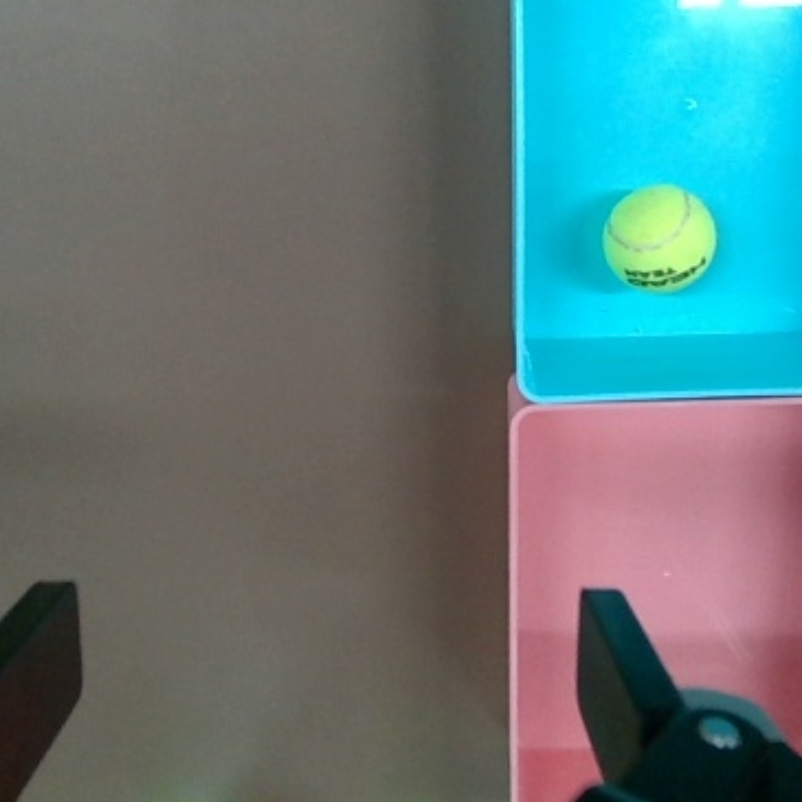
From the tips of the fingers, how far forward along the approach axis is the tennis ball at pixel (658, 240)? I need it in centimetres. 34.2 centimetres
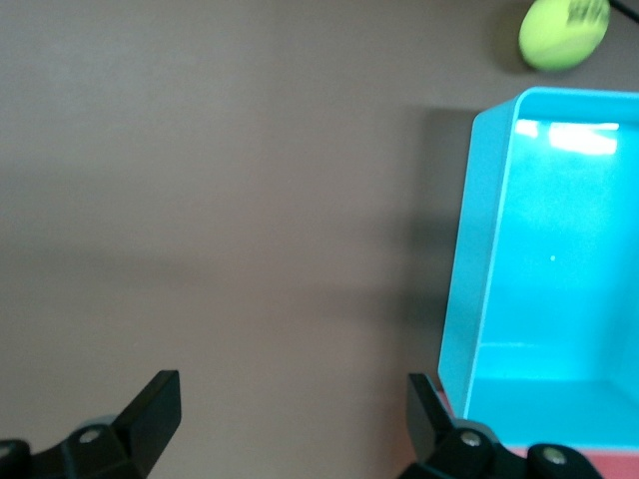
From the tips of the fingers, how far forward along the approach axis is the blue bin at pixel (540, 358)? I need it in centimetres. 27.6 centimetres
